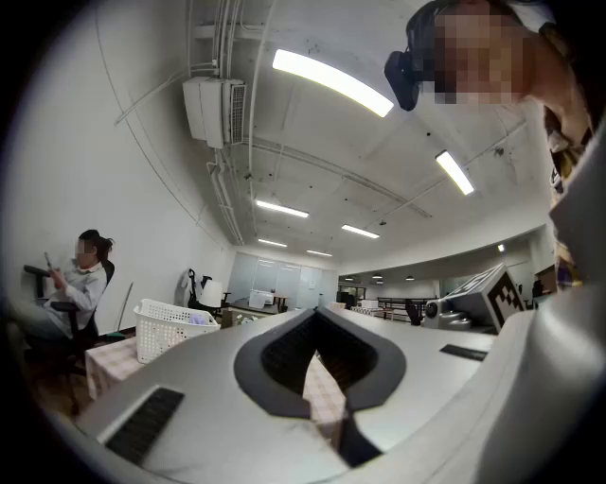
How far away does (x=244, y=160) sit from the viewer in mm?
2690

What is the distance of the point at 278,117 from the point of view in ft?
5.643

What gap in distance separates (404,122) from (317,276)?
20.278 feet

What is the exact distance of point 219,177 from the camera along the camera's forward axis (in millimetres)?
2103

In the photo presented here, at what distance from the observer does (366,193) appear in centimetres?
333.8

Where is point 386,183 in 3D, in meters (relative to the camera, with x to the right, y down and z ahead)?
(1.522, -1.115, 2.731)

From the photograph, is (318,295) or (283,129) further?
(318,295)

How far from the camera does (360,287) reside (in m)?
6.045

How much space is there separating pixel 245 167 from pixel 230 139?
4.769 feet

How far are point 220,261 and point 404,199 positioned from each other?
234.20 inches

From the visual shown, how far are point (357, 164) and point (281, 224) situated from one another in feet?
13.509

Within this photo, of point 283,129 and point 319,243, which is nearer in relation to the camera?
point 283,129

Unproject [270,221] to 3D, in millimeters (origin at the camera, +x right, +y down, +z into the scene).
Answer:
(-1819, -601, 5628)

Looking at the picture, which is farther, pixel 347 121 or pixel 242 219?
pixel 242 219

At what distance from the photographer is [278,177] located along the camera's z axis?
316.8 centimetres

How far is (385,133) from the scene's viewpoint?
1.741m

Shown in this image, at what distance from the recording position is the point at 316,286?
625.2 cm
